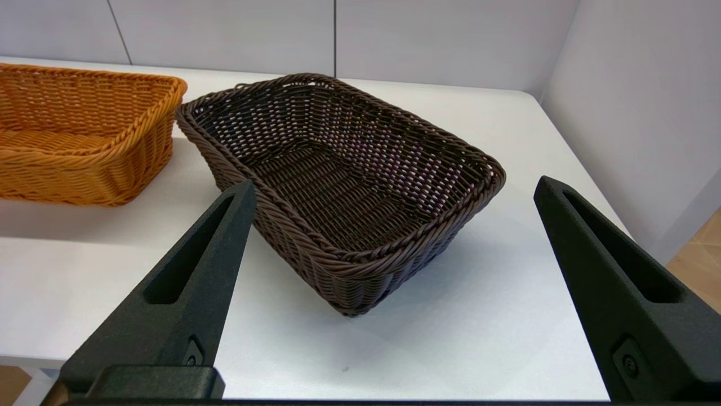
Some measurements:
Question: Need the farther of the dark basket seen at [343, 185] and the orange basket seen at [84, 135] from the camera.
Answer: the orange basket

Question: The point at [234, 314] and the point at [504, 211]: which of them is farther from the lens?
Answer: the point at [504, 211]

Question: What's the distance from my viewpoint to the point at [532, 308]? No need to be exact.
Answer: about 12 in

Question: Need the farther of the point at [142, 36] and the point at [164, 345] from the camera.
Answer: the point at [142, 36]

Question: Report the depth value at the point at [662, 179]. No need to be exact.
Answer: about 16 in

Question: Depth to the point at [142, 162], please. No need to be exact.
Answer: about 15 in

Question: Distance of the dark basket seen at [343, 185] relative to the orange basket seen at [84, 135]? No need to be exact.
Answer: about 14 in

